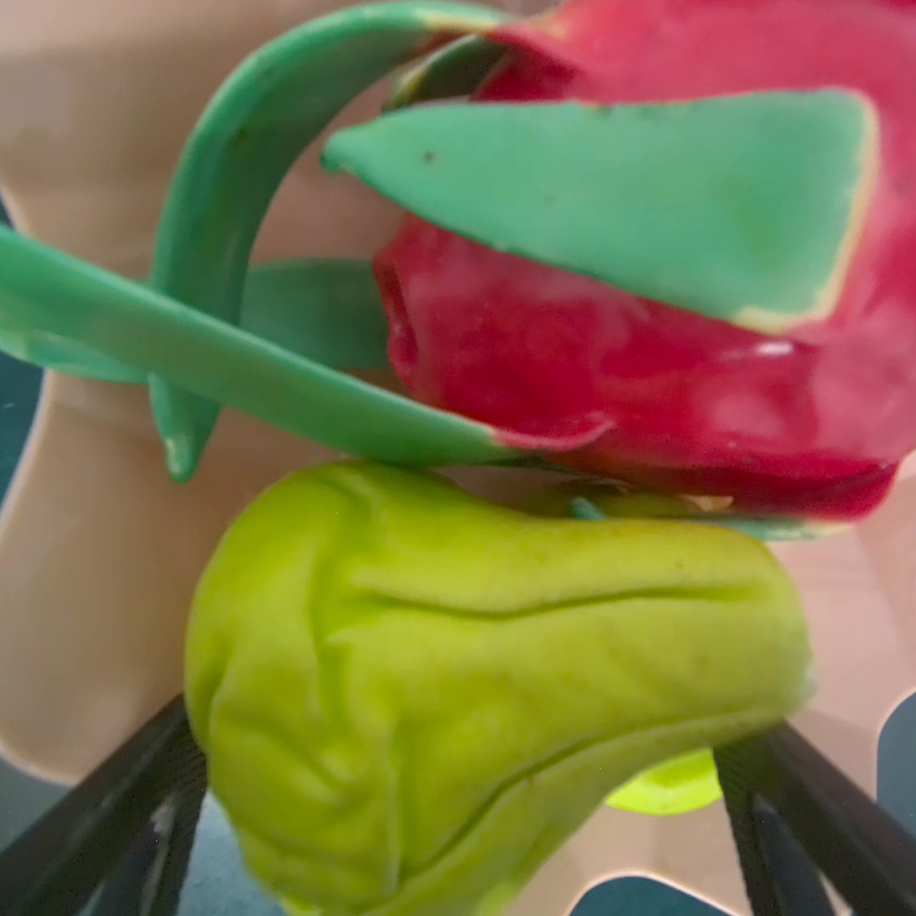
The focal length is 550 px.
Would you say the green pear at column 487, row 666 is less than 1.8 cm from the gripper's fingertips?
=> No
